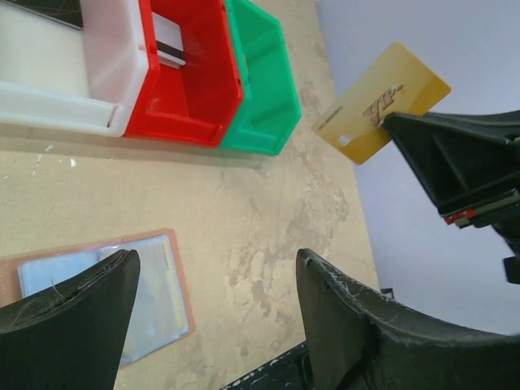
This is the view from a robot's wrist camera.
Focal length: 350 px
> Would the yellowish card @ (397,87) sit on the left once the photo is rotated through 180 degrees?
yes
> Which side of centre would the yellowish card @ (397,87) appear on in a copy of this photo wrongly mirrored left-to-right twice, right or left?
right
